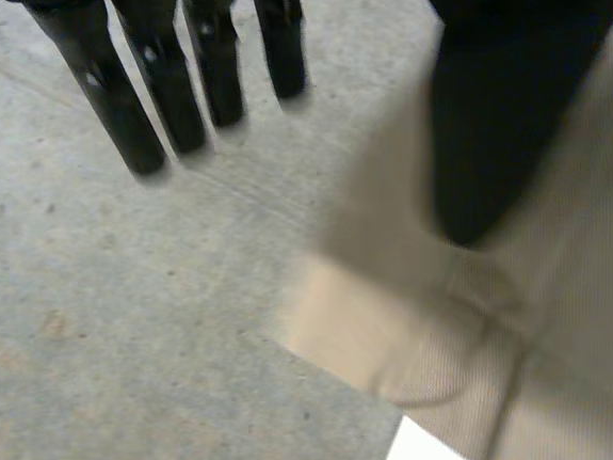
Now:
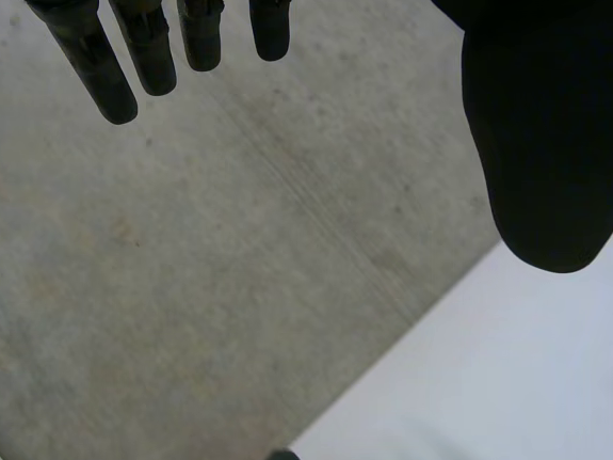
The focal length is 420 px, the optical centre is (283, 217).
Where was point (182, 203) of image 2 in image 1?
[117, 263]
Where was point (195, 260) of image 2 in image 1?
[159, 325]
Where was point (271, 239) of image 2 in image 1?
[240, 262]
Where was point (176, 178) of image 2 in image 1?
[99, 237]
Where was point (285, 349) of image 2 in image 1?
[310, 388]
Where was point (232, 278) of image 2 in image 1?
[212, 327]
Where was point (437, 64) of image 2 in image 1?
out of view
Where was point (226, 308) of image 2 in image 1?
[219, 368]
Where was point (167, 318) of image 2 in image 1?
[152, 410]
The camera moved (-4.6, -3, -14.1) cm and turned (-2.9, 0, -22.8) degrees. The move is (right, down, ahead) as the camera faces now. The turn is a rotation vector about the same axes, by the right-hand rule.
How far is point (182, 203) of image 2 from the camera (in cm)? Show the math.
Match in image 1: (117, 263)
Lens distortion: small
Corrected for the turn = (117, 263) rotated by (2.9, 0, 22.8) degrees = (116, 174)
Disparity in x = 116 - 182 = -66 px
Pixels from centre = 116 - 283 = -167 px
Depth = (focal length · move right - pixels from centre · move ahead) / disparity = (420 · (-4.6) - (-167) · (-14.1)) / (-66) = (-1932 - 2354.7) / (-66) = -4286.7 / (-66) = 65.0 cm
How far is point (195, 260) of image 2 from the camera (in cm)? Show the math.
Match in image 1: (159, 325)
Lens distortion: small
Corrected for the turn = (159, 325) rotated by (2.9, 0, 22.8) degrees = (132, 247)
Disparity in x = 132 - 195 = -63 px
Pixels from centre = 132 - 283 = -151 px
Depth = (focal length · move right - pixels from centre · move ahead) / disparity = (420 · (-4.6) - (-151) · (-14.1)) / (-63) = (-1932 - 2129.1) / (-63) = -4061.1 / (-63) = 64.5 cm
